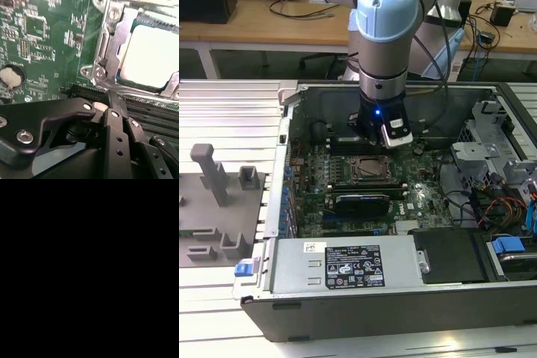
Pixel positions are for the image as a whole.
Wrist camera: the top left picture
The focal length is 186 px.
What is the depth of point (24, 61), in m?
0.17
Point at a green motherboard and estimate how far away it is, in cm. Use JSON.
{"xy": [41, 42], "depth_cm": 15.2}
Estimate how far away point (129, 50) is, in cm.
13.9
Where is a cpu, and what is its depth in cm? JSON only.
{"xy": [153, 55], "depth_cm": 13.9}
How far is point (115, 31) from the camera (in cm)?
13.2
